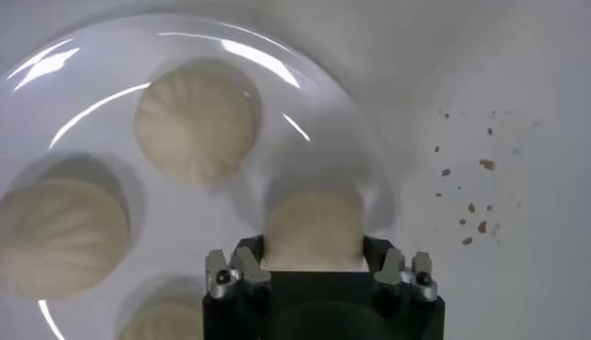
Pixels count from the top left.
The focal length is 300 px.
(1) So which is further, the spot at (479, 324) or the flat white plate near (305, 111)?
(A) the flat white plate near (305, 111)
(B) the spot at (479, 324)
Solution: B
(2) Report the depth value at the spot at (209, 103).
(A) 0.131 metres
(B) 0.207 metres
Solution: B
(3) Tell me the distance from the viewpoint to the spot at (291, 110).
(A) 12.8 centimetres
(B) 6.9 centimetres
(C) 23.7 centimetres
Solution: C
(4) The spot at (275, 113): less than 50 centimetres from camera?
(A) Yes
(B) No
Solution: A
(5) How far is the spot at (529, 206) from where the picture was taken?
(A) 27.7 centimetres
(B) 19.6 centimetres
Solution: A
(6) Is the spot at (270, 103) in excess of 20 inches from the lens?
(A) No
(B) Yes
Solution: A
